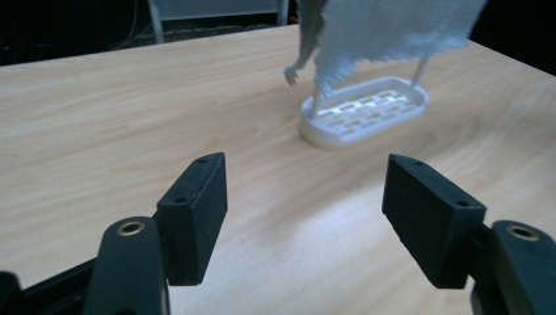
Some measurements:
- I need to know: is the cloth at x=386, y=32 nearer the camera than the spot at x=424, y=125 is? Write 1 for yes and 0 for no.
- 1
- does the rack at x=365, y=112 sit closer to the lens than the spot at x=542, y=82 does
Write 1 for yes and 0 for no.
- 1
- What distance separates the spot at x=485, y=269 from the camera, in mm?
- About 64 millimetres.
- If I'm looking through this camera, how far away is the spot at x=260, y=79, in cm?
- About 38 centimetres.
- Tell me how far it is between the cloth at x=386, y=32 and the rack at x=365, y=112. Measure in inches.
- About 4 inches.
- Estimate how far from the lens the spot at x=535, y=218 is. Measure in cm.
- About 25 centimetres.
